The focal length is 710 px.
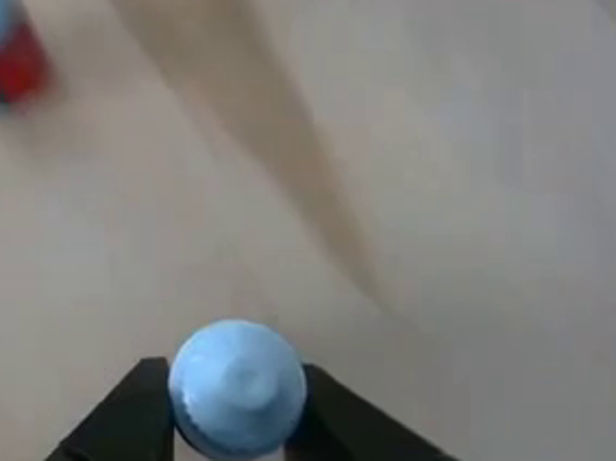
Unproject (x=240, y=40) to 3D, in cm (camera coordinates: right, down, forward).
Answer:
(-1.5, -4.2, 15.8)

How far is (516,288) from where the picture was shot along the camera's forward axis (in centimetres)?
14.3

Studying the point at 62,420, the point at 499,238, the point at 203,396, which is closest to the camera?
the point at 203,396

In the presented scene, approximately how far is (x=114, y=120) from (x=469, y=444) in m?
0.095

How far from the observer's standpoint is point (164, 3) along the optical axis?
0.159 meters

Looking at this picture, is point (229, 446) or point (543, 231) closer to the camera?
point (229, 446)

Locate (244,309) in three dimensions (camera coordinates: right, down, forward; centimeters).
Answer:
(-1.3, 1.5, 13.7)

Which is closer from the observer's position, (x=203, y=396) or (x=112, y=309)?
(x=203, y=396)

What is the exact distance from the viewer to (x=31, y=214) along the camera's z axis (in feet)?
0.458

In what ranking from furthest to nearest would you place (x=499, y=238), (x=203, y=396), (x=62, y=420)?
(x=499, y=238), (x=62, y=420), (x=203, y=396)

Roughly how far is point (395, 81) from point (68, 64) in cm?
7.1

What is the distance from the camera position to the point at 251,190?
0.146 metres

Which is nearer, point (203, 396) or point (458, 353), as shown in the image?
point (203, 396)

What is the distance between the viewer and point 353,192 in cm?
14.7

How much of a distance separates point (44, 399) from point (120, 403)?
0.165 ft

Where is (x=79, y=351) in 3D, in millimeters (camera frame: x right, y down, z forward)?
(-44, 23, 131)

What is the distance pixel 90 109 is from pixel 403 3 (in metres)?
0.072

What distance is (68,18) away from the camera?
0.156 metres

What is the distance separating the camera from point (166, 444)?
8.0 centimetres

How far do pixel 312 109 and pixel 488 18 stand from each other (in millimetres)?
44

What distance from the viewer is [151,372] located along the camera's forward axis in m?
0.100

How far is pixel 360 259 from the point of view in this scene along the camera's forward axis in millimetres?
142

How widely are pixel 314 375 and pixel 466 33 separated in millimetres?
92
